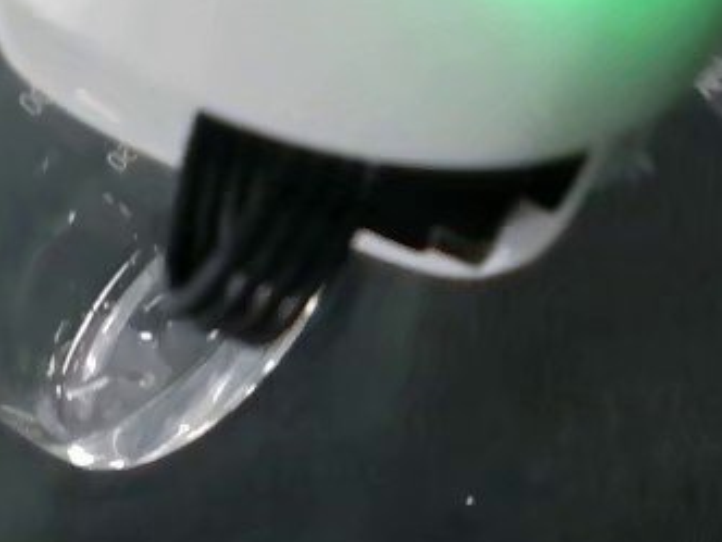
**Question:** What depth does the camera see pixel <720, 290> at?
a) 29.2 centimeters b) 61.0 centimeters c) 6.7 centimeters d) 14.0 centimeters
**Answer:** d) 14.0 centimeters

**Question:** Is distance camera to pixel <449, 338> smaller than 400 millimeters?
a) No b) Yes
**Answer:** b) Yes

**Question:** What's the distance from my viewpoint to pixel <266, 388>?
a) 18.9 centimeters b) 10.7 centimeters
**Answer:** a) 18.9 centimeters

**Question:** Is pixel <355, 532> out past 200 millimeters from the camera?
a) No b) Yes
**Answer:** a) No

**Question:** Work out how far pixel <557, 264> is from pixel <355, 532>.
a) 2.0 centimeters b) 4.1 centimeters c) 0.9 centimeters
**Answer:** b) 4.1 centimeters

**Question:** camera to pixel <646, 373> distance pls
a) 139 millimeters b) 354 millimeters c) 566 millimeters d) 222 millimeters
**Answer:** a) 139 millimeters

